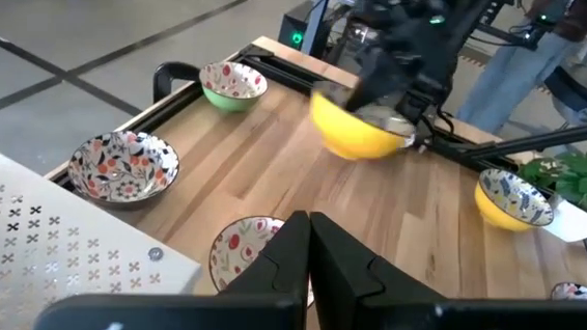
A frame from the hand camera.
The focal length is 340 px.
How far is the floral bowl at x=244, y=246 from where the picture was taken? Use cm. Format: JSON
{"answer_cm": 39.1}

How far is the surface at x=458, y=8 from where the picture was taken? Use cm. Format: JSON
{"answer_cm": 38.5}

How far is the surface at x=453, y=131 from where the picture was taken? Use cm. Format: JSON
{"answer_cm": 73.2}

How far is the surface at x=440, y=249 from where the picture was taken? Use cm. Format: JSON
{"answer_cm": 50.2}

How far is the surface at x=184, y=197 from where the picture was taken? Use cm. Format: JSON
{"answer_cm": 44.7}

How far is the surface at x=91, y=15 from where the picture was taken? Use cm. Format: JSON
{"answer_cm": 252.4}

